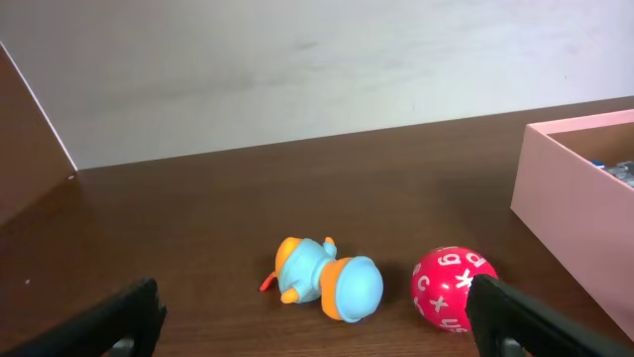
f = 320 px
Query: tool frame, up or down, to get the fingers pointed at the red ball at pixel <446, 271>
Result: down
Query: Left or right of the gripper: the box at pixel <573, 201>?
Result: right
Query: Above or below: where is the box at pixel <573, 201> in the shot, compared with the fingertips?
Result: above
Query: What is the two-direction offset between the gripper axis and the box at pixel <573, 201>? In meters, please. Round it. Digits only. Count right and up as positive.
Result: [0.21, -0.06]
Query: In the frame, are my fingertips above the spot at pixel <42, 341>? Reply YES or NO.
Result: YES
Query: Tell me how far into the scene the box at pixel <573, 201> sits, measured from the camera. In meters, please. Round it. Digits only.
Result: 0.26
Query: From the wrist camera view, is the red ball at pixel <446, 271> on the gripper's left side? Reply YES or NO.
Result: NO
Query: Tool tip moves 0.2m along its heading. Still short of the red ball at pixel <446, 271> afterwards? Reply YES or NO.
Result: NO
